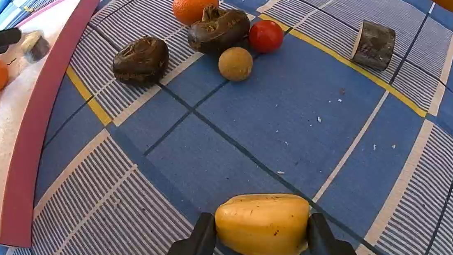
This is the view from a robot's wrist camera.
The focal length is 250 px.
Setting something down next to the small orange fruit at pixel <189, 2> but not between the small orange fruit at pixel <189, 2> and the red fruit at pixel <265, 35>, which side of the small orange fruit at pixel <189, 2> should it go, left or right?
left
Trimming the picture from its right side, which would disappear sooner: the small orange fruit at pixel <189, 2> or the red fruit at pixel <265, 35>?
the red fruit
